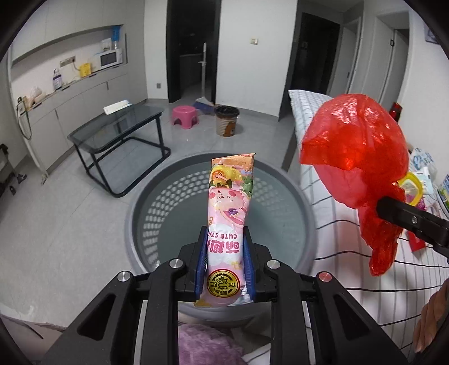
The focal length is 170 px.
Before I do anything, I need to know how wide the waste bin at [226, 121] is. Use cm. Something like 20.7 centimeters.
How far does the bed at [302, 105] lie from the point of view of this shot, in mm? 534 millimeters.
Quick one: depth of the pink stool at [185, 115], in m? Somewhere near 1.728 meters.
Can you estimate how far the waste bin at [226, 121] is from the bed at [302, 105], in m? approx 1.153 meters
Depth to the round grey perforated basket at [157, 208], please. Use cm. About 27.3 centimeters from the camera.
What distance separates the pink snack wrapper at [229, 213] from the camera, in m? Somewhere near 0.116 meters.
